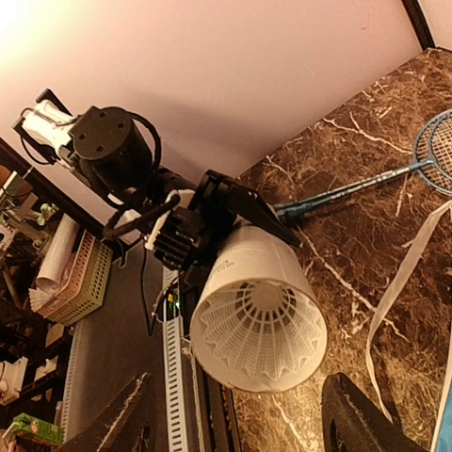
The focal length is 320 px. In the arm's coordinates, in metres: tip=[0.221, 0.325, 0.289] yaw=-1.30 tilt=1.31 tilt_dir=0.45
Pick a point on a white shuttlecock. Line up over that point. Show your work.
White shuttlecock: pixel (256, 325)
Where the gripper would land: (392, 442)
Offset right in the picture: about -0.030 m
Offset up in the picture: about 0.063 m
Picture right, in the arm's axes = (cos(yaw), sin(yaw)) = (cos(-1.30), sin(-1.30)) = (0.267, -0.964)
Picture up, in the arm's axes = (-sin(yaw), cos(yaw)) = (0.964, 0.267)
Move = offset right * picture right + offset up * picture up = -0.030 * (0.267, -0.964) + 0.063 * (0.964, 0.267) = (0.053, 0.046) m
Target = tip + move = (0.221, 0.325) + (0.053, 0.046) = (0.274, 0.371) m
Distance to move = sqrt(0.053^2 + 0.046^2) = 0.070 m
Lined up before the move (within 0.02 m)? 0.070 >= 0.02, so no
